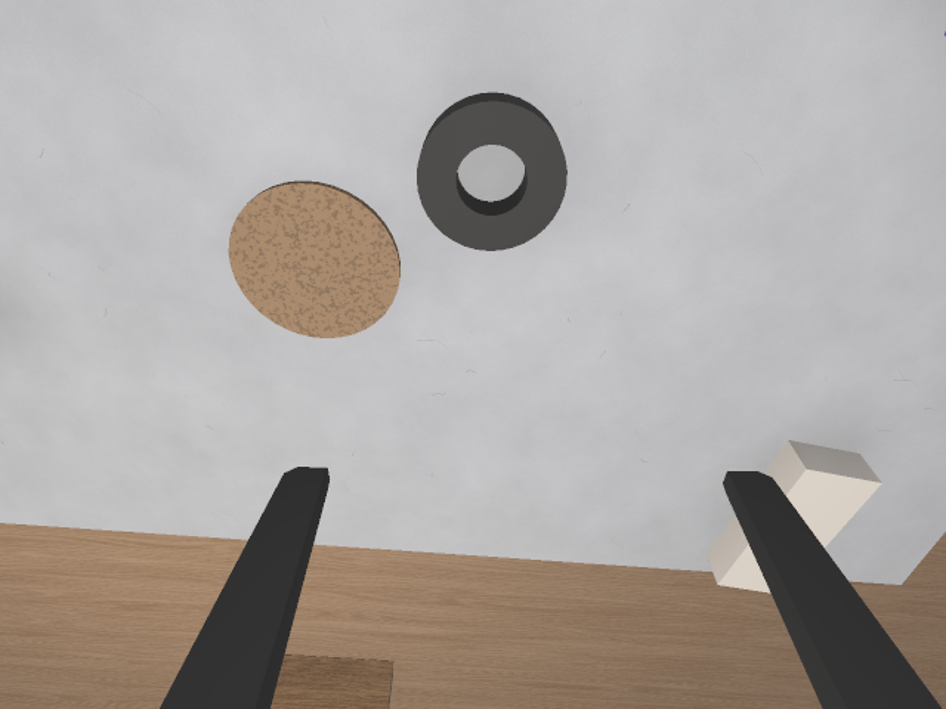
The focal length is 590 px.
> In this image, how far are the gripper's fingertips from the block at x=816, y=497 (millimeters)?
roughly 340mm
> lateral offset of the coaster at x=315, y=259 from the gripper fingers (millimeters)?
left: 91mm
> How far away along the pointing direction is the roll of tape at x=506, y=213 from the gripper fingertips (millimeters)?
roughly 189mm
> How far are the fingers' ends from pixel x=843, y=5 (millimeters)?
roughly 257mm
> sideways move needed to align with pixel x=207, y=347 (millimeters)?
left: 162mm
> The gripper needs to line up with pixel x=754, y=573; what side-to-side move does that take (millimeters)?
right: 186mm
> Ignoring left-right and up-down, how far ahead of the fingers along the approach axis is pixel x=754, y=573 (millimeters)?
roughly 179mm
